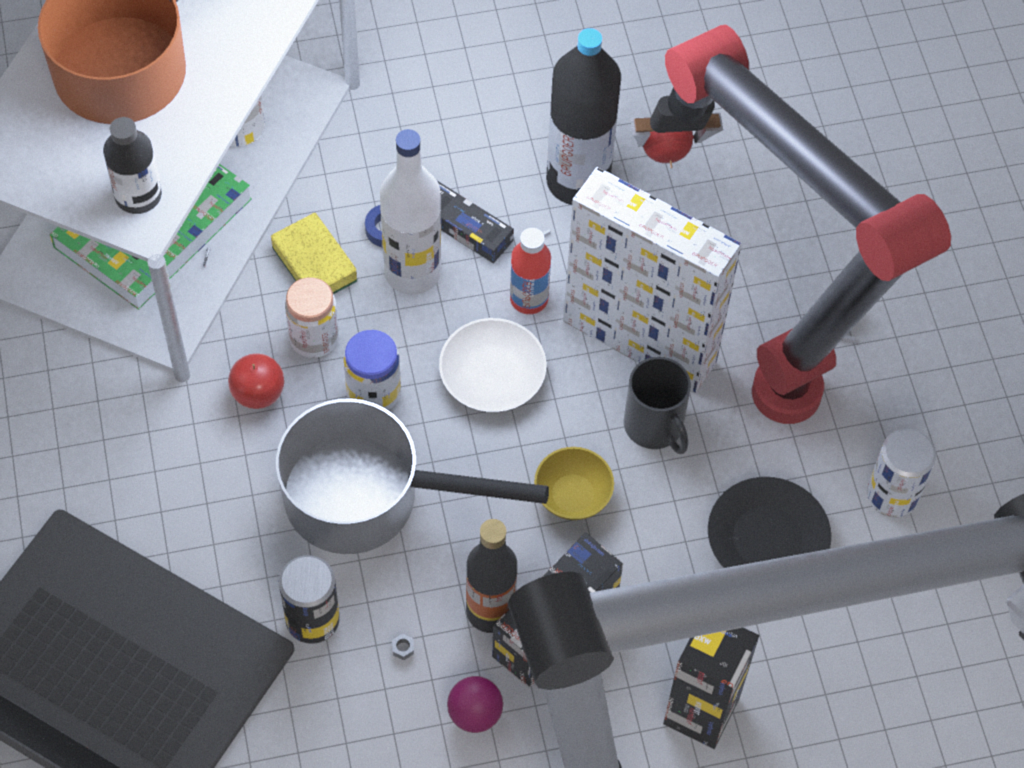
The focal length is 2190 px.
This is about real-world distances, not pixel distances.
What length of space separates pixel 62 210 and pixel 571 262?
24.71 inches

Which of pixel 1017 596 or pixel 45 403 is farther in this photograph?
pixel 45 403

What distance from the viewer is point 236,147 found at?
2993 millimetres

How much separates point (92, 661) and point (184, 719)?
136mm

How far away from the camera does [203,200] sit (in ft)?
9.55

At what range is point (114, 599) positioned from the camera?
2666mm

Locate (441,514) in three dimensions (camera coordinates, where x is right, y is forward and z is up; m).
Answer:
(-0.088, 2.743, -0.163)

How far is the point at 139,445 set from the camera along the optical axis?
2.78 metres

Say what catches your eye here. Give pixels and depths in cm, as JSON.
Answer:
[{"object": "box", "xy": [709, 683], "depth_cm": 244.5}, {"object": "bottle", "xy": [530, 273], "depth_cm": 279.6}]

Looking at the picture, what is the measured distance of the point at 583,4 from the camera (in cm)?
313.5

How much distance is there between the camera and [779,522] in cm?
274.3

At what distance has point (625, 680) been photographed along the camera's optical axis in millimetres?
2642

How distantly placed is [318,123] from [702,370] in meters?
0.65

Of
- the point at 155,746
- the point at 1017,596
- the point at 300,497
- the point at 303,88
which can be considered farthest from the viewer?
the point at 303,88

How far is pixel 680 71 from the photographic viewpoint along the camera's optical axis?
8.428 ft

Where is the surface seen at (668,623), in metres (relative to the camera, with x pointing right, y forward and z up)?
(0.139, 1.944, -0.213)

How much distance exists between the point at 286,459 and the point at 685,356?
1.700ft

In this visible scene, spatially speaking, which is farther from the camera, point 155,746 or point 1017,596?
point 155,746
